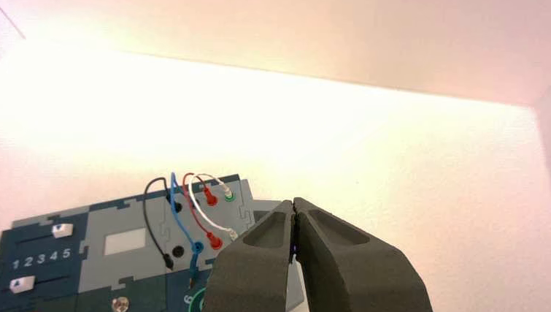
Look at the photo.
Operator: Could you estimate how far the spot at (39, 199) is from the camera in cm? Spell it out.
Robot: Fifty-two centimetres.
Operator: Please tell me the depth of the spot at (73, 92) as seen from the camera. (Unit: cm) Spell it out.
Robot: Sixty-six centimetres.
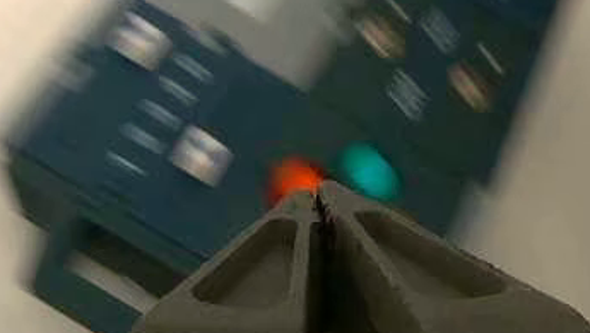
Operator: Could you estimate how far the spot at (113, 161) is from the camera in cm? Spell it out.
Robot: Thirty-four centimetres.
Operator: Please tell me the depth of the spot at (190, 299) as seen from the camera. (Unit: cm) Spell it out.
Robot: Nine centimetres.
